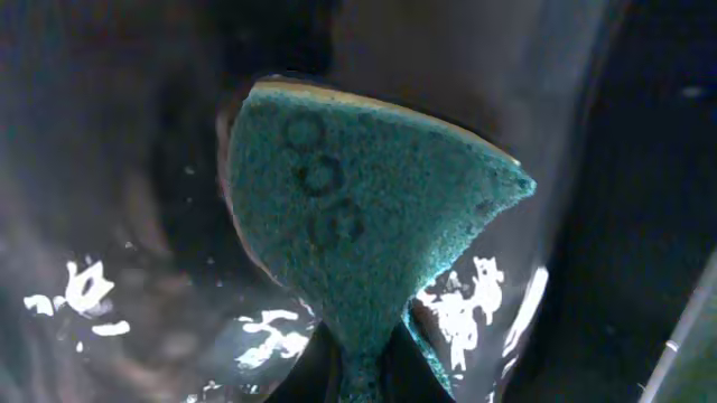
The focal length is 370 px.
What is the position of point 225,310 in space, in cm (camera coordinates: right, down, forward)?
(-3.6, 2.9, 9.7)

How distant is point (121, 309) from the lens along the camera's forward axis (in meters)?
0.091

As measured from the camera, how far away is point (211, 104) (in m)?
0.077

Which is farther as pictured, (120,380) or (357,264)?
(120,380)

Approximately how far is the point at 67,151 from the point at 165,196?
21mm

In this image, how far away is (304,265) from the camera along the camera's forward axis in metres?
0.072

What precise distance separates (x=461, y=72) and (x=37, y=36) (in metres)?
0.087

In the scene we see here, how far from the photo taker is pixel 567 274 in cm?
10.5

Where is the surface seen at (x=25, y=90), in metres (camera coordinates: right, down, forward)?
(-0.066, -0.022, 0.071)

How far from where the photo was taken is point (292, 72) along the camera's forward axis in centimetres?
7.8

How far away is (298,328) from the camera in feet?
0.338

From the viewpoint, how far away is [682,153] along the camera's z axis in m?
0.079

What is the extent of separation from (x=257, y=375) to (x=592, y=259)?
10.0cm

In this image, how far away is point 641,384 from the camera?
8.7 cm

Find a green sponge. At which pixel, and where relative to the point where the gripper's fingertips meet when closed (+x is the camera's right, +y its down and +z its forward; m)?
[359,213], offset (0.001, -0.032, -0.026)

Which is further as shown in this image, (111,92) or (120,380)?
(120,380)

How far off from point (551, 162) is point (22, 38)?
123 millimetres
